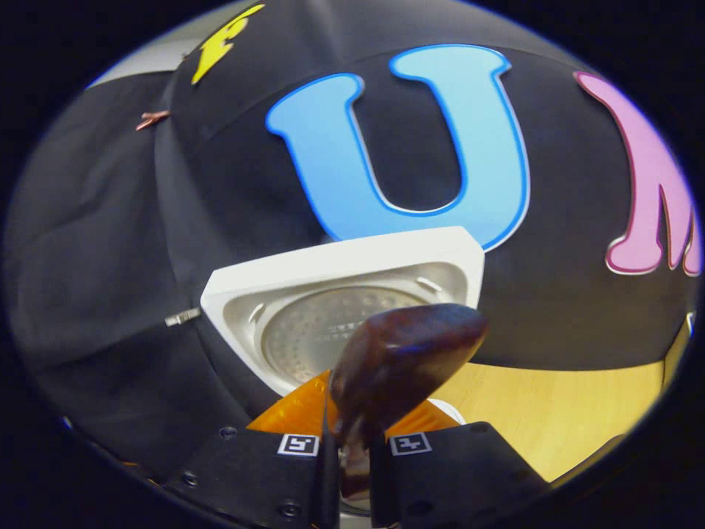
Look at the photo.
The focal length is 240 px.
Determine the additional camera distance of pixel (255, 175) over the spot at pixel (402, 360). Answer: Taking the spot at pixel (402, 360) as the reference, pixel (255, 175) is farther away by 0.239 m.
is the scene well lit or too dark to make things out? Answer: well lit
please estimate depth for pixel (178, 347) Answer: The range from the camera to pixel (178, 347) is 0.571 m.
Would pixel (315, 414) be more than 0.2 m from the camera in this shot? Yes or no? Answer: no
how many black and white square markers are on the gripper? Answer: two
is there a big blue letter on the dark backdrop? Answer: yes
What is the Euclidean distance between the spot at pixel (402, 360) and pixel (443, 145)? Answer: As the crow flies, the spot at pixel (402, 360) to pixel (443, 145) is 0.235 m.
